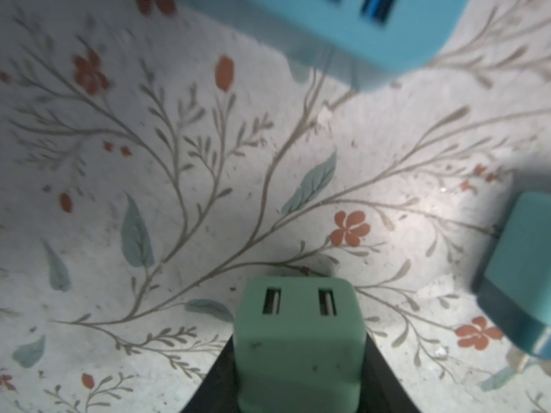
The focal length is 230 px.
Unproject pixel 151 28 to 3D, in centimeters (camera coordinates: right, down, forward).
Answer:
(-3.9, -5.2, 7.7)

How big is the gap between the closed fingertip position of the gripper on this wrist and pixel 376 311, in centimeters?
3.7

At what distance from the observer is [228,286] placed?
0.344 ft

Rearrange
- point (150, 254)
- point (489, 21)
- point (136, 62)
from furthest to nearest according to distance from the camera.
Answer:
point (150, 254)
point (136, 62)
point (489, 21)

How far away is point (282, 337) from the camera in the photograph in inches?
2.61

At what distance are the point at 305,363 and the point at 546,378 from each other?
0.400 feet

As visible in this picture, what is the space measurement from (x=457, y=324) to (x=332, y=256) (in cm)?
6.3

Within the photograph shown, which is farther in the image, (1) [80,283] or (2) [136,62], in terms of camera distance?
(1) [80,283]

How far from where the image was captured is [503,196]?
0.074m

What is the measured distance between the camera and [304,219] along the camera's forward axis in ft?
0.293

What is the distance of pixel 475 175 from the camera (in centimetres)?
7.4

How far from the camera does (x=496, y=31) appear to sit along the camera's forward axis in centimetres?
6.1

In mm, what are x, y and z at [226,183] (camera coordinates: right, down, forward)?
(-18, -8, 90)

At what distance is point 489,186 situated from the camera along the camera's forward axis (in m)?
0.074

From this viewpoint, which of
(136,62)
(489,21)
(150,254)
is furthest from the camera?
(150,254)

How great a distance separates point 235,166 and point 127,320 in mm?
93

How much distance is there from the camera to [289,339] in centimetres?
6.6

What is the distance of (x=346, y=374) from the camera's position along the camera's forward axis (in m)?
0.067

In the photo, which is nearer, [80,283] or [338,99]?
[338,99]

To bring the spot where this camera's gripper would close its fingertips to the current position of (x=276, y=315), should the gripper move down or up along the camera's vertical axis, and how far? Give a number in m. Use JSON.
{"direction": "up", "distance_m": 0.020}

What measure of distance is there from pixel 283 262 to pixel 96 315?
0.098 metres

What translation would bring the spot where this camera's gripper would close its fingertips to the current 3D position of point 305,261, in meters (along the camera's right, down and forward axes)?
(0.004, -0.030, 0.001)

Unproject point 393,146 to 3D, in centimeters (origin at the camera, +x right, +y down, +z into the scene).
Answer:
(4.0, -1.9, 7.6)

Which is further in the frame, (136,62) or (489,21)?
(136,62)

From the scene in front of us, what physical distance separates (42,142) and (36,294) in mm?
73

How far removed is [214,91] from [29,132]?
7.3 cm

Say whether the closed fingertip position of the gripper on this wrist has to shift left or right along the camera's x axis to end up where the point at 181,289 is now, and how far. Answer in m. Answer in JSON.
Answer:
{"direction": "left", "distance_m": 0.050}
